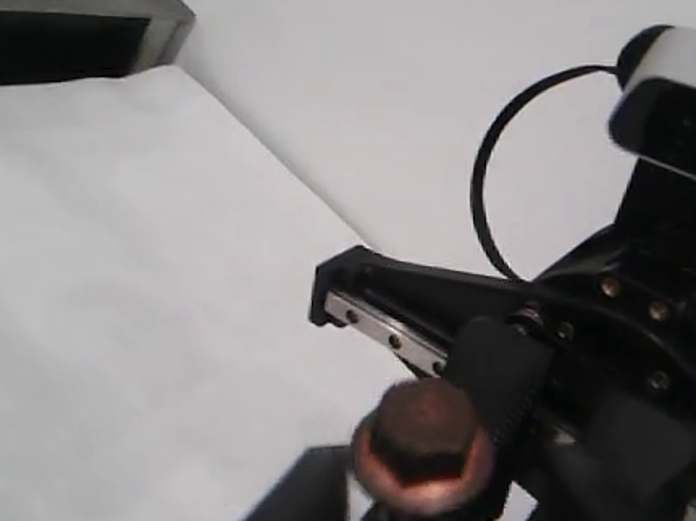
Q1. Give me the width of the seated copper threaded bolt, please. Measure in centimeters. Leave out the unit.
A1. 1.7

